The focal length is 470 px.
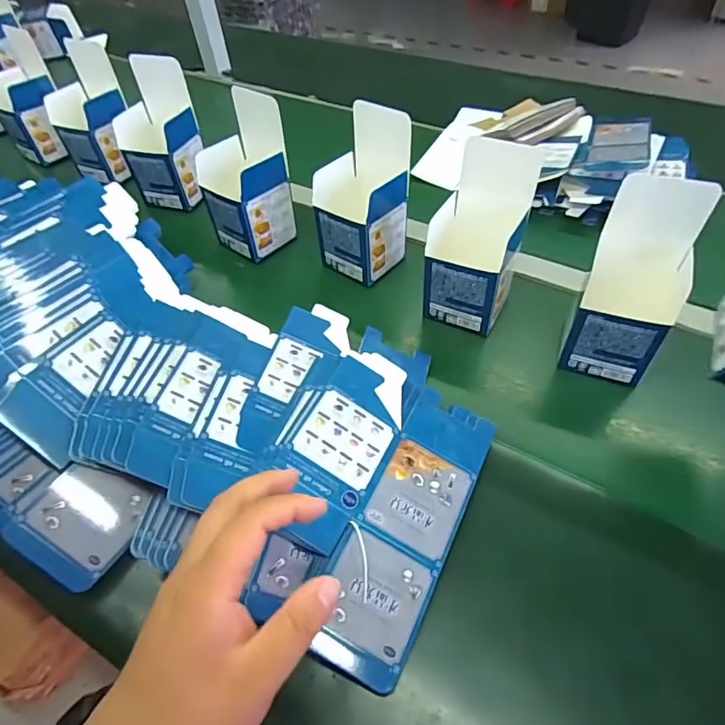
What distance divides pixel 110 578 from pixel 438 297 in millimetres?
417

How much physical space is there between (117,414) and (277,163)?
1.210 ft

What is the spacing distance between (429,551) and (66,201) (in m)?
0.554

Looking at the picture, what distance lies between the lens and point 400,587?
36.2 centimetres

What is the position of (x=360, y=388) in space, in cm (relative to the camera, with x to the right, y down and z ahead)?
(-0.2, 2.4, 43.7)

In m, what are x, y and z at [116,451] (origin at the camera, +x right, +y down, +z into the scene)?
(-0.200, 0.072, 0.389)

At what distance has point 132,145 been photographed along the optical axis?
703 mm

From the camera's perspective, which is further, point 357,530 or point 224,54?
point 224,54

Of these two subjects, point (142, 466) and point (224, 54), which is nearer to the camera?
point (142, 466)

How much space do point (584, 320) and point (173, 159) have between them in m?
0.596

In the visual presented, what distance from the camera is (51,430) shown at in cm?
40.9

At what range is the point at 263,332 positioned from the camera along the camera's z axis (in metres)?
0.483

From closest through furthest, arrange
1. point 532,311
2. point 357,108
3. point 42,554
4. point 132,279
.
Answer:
point 42,554, point 132,279, point 357,108, point 532,311

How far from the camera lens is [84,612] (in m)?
0.381

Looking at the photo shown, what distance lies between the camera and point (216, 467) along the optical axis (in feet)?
1.273

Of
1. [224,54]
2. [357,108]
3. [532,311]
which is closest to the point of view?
[357,108]

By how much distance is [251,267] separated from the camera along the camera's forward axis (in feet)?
2.151

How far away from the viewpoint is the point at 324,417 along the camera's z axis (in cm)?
41.2

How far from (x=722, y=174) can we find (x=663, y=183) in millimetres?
569

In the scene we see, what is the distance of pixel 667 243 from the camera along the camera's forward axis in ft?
1.397

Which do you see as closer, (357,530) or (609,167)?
(357,530)

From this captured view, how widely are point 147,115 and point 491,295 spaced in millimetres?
599

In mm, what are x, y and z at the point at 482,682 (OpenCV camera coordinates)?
(87, 232, 340)
